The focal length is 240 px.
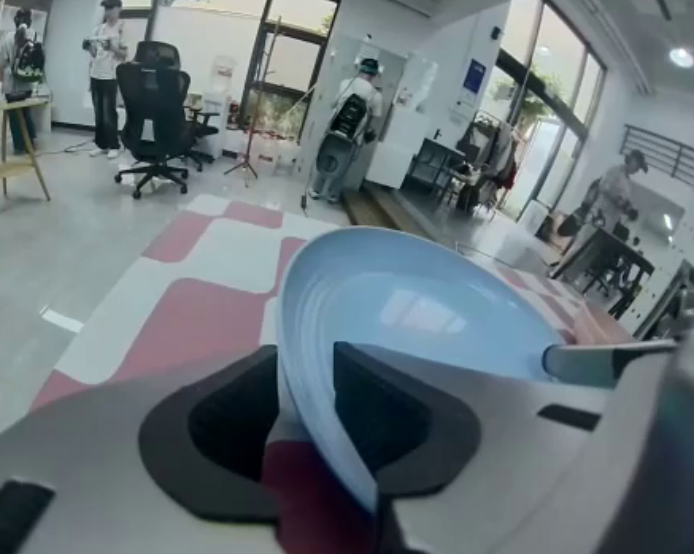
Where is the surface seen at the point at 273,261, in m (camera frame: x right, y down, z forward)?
(-0.059, -0.012, 0.187)

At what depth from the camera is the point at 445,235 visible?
2.127 meters

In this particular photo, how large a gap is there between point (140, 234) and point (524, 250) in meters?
4.264

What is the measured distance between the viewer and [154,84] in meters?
0.864

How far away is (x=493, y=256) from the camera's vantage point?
225.9 centimetres

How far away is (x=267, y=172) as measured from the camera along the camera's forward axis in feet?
8.562

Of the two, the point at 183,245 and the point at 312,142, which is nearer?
the point at 183,245

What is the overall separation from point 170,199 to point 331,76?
210.6 cm

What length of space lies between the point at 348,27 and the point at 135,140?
2.785 meters

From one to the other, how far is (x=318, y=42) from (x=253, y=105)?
126.8 cm

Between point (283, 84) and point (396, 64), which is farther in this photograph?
point (283, 84)

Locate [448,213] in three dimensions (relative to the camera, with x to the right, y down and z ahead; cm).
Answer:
(132.6, -77.5, 295.7)

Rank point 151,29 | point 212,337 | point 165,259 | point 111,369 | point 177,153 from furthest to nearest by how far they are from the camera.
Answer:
point 151,29 → point 177,153 → point 165,259 → point 212,337 → point 111,369

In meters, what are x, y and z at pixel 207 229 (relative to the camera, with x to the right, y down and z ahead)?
(-0.121, -0.039, 0.182)

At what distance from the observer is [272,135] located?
2472 mm

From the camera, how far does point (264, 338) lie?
130mm

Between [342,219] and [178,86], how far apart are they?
1789 mm

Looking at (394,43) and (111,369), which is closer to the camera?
(111,369)

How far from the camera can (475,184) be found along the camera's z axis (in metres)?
3.448

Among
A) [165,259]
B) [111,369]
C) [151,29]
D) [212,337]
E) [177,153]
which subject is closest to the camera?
[111,369]

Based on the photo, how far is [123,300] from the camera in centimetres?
10.2

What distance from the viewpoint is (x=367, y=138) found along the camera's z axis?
7.178 feet

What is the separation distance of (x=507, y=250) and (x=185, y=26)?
5106 millimetres
